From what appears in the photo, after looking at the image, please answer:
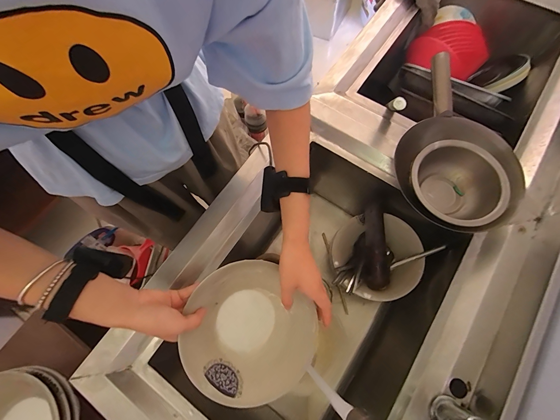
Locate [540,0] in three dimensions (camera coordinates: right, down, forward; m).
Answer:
(0.701, -0.562, 0.718)

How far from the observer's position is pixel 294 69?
29.5cm

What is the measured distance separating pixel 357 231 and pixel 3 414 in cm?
75.3

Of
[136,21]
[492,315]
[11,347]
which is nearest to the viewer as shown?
[136,21]

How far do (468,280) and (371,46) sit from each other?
609 millimetres

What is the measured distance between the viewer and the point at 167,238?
659 millimetres

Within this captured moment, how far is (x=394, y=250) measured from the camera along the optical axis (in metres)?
0.638

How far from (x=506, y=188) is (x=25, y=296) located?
27.76 inches

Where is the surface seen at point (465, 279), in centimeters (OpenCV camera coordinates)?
(33.2, 12.4, 47.8)

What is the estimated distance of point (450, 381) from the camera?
0.423 meters

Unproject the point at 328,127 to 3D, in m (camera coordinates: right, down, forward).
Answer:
(0.106, -0.182, 0.586)

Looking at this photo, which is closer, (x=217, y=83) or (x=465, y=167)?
(x=217, y=83)

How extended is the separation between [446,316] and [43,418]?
2.414 ft

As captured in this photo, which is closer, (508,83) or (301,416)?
(301,416)

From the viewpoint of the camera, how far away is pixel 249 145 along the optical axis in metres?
1.205

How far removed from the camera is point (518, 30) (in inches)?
30.27

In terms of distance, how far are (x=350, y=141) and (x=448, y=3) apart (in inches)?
27.37

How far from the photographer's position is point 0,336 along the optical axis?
101.7 centimetres

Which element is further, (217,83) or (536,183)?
(536,183)

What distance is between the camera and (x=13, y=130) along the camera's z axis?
268mm

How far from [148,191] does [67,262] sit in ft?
0.793

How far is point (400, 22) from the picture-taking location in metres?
0.709

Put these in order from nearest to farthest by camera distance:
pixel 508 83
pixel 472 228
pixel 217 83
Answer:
pixel 217 83 < pixel 472 228 < pixel 508 83
